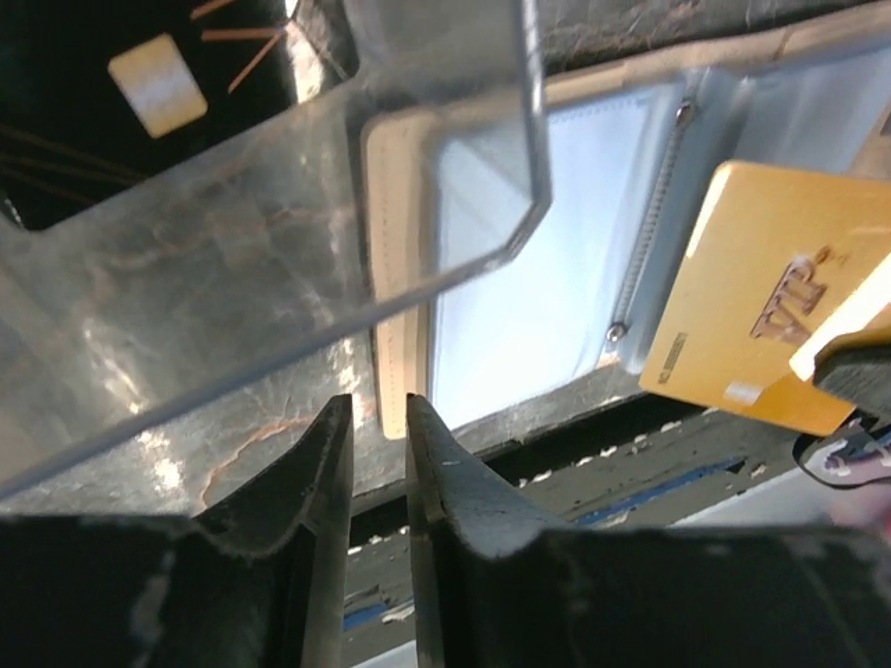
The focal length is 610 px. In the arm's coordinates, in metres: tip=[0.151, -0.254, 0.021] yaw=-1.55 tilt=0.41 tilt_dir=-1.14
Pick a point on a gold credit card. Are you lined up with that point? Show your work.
Gold credit card: at (826, 256)
Where the gripper would land: (354, 365)
Offset right in the image: about 0.095 m
Offset up in the image: about 0.039 m
Image right, in the arm's axes = (cos(yaw), sin(yaw)) = (cos(-1.55), sin(-1.55)) = (0.021, -1.000)
Image up, in the arm's axes = (-sin(yaw), cos(yaw)) = (1.000, 0.021)
Move = offset right * image right + offset up * image up = 0.095 * (0.021, -1.000) + 0.039 * (1.000, 0.021) = (0.041, -0.094) m
New position = tip + move = (0.151, -0.254) + (0.041, -0.094) = (0.192, -0.348) m
Distance to move = sqrt(0.041^2 + (-0.094)^2) = 0.103 m
Lined up (within 0.02 m)? 0.103 >= 0.02, so no
